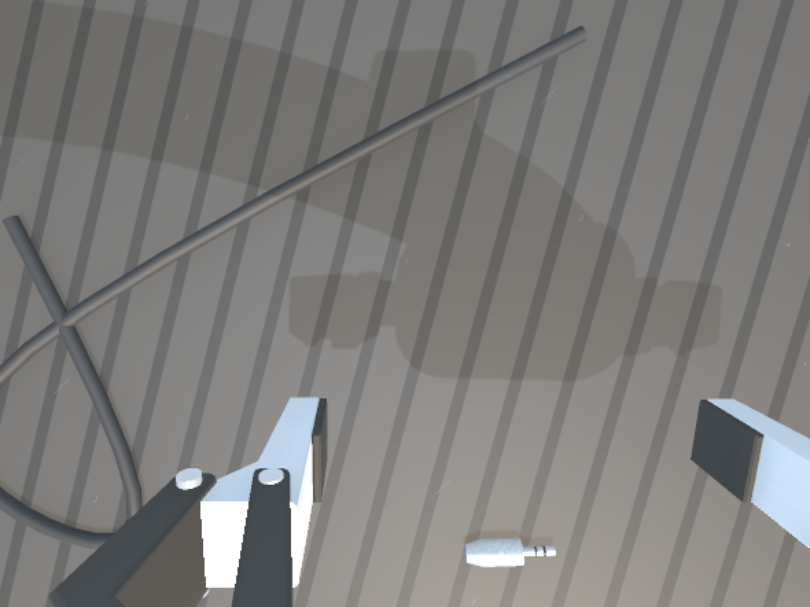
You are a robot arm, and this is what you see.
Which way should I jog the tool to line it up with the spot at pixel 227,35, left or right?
Left, I think.
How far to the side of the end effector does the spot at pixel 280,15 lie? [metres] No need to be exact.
0.07 metres to the left.
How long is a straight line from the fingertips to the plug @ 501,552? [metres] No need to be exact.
Close to 0.09 metres.
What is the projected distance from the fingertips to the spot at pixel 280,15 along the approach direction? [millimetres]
About 99 millimetres along the axis.
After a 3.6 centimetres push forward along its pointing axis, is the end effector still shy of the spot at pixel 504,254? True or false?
true
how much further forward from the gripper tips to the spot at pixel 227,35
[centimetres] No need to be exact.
10 centimetres ahead.
